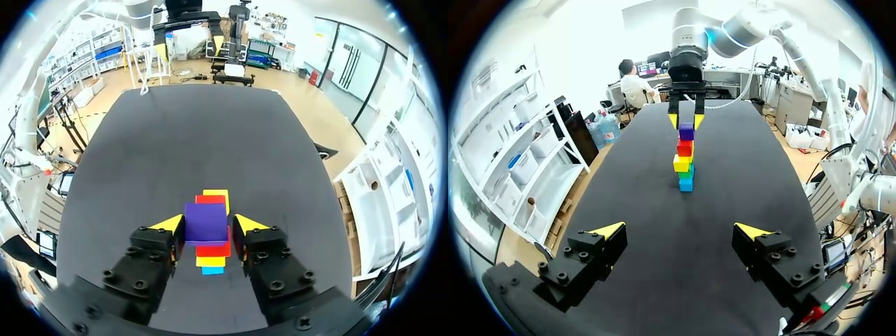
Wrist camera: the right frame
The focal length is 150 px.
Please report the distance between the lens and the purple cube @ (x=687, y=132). 318 mm
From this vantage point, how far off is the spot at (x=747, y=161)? 422 mm
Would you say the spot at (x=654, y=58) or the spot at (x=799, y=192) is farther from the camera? the spot at (x=654, y=58)
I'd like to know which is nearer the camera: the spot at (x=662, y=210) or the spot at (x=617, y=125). the spot at (x=662, y=210)
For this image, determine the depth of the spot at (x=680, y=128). 315 mm
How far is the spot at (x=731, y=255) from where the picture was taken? 245 mm
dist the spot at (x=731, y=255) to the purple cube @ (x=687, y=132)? 278 mm
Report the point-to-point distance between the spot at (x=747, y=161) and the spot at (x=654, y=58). 3206 mm
